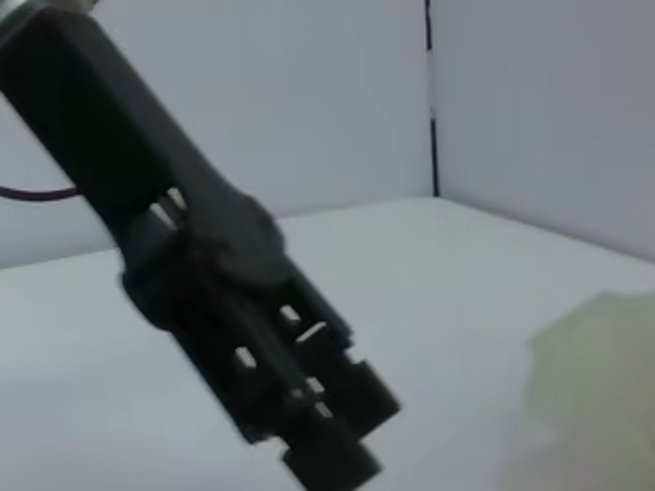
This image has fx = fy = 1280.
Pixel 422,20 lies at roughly 963 mm from the camera.
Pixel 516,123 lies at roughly 893 mm from the camera.
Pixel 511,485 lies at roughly 520 mm from the camera.
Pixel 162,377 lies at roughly 653 mm from the camera.
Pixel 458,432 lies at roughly 571 mm from the camera.
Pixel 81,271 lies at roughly 858 mm from the camera.
